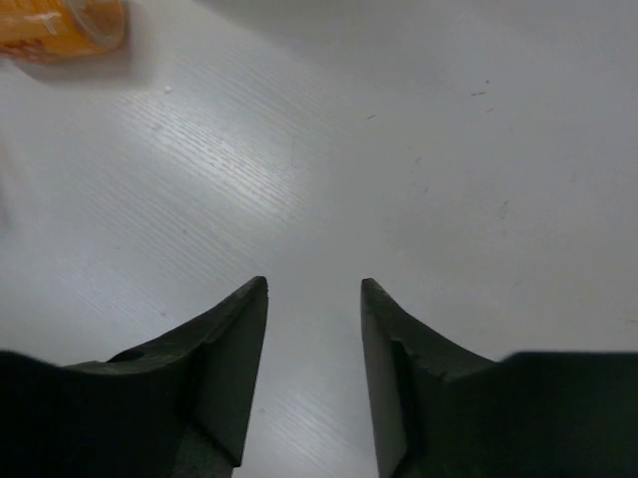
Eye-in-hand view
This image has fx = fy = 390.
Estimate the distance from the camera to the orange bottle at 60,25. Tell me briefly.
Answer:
0.243 metres.
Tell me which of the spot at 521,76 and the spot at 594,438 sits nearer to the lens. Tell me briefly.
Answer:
The spot at 594,438 is closer.
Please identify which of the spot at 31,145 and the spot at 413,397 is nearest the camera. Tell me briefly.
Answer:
the spot at 413,397
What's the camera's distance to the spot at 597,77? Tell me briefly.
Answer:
I'd say 0.283 metres.
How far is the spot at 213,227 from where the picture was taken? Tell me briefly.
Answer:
The camera is 0.286 metres from the spot at 213,227.
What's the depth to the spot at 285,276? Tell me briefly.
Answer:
0.283 metres or so.
